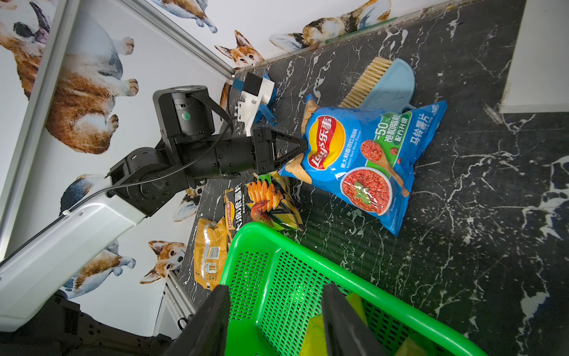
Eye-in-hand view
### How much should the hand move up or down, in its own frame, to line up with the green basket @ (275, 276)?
Shift 26.7 cm down.

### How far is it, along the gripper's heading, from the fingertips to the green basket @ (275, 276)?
The green basket @ (275, 276): 22.8 cm.

